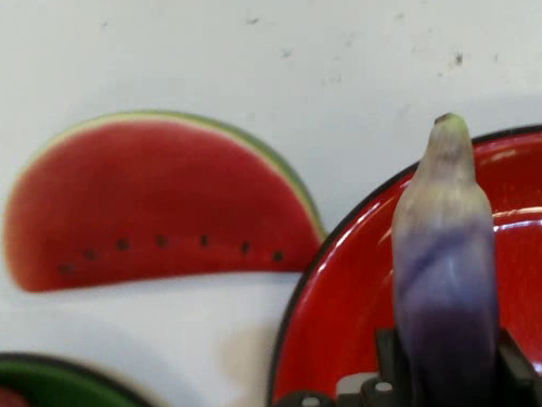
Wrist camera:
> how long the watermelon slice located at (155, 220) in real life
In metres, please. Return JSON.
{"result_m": 0.135}
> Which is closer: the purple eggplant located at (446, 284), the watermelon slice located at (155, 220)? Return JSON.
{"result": "purple eggplant"}
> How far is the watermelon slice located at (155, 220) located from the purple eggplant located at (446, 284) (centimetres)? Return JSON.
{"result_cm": 17.9}
